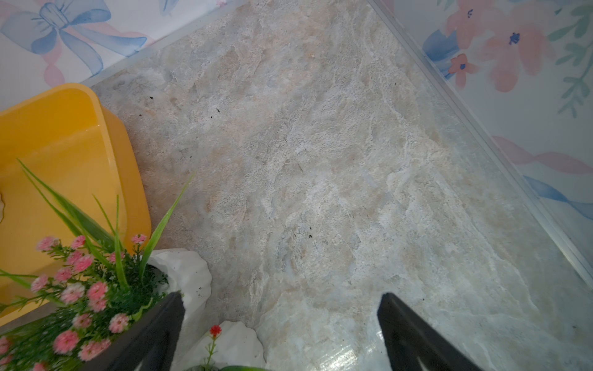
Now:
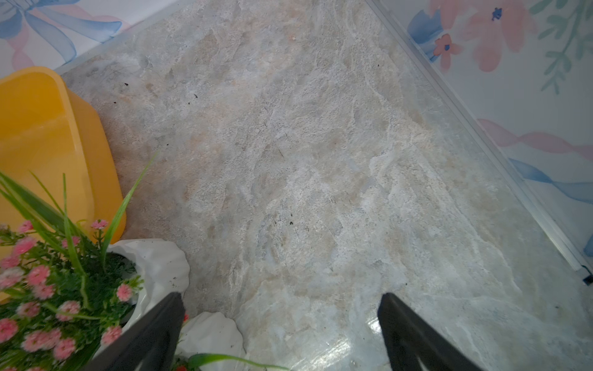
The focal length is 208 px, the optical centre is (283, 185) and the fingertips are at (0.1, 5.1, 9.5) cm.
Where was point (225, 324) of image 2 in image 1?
[247, 334]
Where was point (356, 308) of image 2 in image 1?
[374, 321]
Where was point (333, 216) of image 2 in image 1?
[351, 230]
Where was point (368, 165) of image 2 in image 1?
[386, 181]
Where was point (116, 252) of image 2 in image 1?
[150, 264]
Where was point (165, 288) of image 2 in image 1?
[193, 298]
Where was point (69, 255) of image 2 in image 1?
[116, 269]
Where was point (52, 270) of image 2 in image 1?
[108, 285]
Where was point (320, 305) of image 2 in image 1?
[339, 317]
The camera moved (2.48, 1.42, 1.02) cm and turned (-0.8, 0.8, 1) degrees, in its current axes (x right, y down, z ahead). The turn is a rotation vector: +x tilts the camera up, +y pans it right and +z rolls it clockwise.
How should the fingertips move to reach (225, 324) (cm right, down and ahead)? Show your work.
Same point in image 1: (247, 334)
Lens distortion: small
Without the rotation = (247, 334) rotated by (0.8, -0.8, -1) degrees = (247, 331)
Shift in x = 247 - 225 = 22 px
Pixels from centre = 247 - 283 = -36 px
Depth = (focal length * move right - pixels from centre * move ahead) / shift = (208 * 2.48 - (-36) * 1.02) / 22 = (515.84 - (-36.72)) / 22 = 552.56 / 22 = 25.1 cm
Right of the camera ~ -7.1 cm
Down from the camera ~ 15.6 cm
From the fingertips = (right, down, depth) - fingertips = (-7.1, 15.6, 25.1) - (0.1, 5.1, 9.5) = (-7.2, 10.5, 15.6) cm
If I closed now, would that point be between the fingertips? no
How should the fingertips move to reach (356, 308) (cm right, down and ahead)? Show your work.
Same point in image 1: (374, 321)
Lens distortion: small
Without the rotation = (374, 321) rotated by (0.8, -0.8, -1) degrees = (372, 315)
Shift in x = 372 - 356 = 16 px
Pixels from centre = 372 - 283 = 89 px
Depth = (focal length * move right - pixels from centre * move ahead) / shift = (208 * 2.48 - 89 * 1.02) / 16 = (515.84 - 90.78) / 16 = 425.06 / 16 = 26.6 cm
Right of the camera ~ 9.4 cm
Down from the camera ~ 14.6 cm
From the fingertips = (right, down, depth) - fingertips = (9.4, 14.6, 26.6) - (0.1, 5.1, 9.5) = (9.3, 9.5, 17.1) cm
If I closed now, would that point be between the fingertips? no
